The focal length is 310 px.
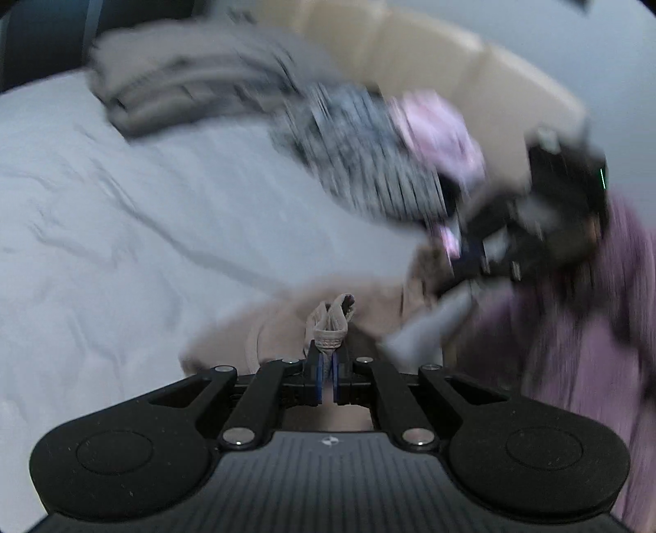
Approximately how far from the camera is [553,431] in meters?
0.05

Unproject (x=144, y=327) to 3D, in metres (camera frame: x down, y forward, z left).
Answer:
(0.054, 0.267, 0.191)

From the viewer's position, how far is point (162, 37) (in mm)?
566

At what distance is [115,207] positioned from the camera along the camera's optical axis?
358 millimetres

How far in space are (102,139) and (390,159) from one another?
24.36 inches

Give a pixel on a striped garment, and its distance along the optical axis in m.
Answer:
(369, 164), 0.573 m

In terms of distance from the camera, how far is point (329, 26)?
1131 millimetres

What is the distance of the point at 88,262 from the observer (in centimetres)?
28.4

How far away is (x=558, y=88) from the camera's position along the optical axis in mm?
710

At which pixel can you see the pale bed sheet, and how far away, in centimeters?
(123,230), 33.8 centimeters

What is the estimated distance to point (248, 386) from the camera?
0.09m

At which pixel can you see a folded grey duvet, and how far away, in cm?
(193, 94), 58.0 cm

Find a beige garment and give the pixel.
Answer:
(328, 324)

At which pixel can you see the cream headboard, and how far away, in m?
[451, 62], 0.916 m

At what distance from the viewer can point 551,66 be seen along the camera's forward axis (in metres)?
0.71

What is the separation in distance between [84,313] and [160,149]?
15.99 inches

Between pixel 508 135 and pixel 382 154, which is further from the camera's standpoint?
pixel 508 135

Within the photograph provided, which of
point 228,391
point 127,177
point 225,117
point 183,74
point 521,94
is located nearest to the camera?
point 228,391

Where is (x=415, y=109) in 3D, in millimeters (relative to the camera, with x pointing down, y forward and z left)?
(-378, 607, -192)

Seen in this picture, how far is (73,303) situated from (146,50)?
2.288 ft

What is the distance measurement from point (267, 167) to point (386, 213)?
25.3cm

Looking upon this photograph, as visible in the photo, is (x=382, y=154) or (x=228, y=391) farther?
(x=382, y=154)
